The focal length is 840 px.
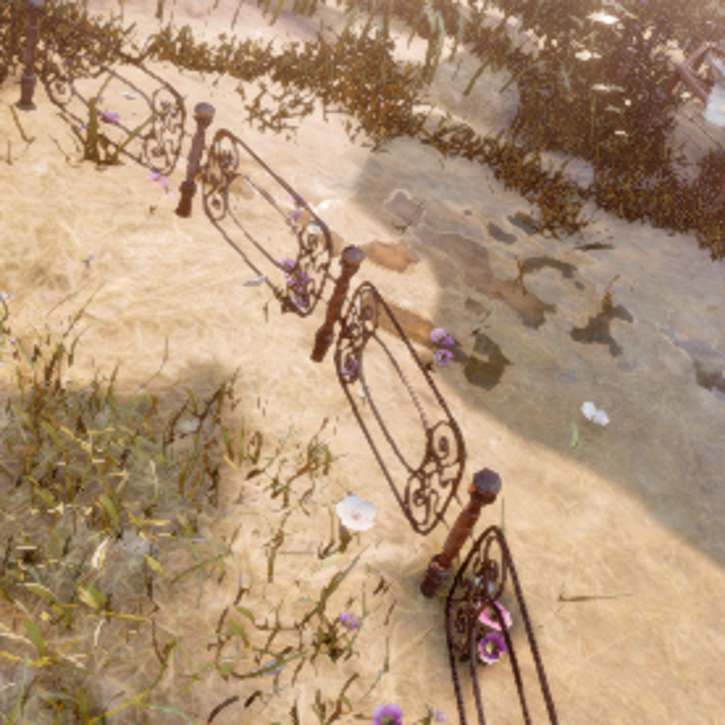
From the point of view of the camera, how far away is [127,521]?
4.86m

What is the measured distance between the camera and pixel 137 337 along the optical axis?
5.98 m

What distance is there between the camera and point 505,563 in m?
4.04

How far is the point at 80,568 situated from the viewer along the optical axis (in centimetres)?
417

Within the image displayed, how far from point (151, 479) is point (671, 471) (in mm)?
3920

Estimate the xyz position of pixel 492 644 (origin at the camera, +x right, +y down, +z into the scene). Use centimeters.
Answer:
(69, 144, 445)

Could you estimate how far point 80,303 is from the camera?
6.19 meters

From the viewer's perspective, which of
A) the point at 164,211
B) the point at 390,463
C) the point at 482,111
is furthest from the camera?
the point at 482,111

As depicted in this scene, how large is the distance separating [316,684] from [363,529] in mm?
790

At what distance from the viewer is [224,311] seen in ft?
20.9

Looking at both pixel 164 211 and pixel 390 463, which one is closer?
pixel 390 463

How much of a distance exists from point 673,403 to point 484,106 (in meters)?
6.44

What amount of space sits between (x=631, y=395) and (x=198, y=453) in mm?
3951

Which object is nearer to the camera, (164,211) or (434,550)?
(434,550)

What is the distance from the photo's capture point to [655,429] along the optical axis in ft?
22.6

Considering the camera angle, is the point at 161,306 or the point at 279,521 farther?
the point at 161,306

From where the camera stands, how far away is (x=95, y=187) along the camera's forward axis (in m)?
7.18

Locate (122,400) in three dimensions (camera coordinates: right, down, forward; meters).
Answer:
(-1.49, 0.21, 5.51)

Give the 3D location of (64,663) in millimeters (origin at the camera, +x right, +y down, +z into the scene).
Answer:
(-1275, 1288, 3916)

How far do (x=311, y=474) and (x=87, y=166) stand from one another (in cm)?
383

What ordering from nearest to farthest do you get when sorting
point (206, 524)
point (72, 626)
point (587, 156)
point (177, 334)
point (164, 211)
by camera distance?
point (72, 626) → point (206, 524) → point (177, 334) → point (164, 211) → point (587, 156)

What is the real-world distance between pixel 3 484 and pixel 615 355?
5126 mm

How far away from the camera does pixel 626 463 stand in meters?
6.42
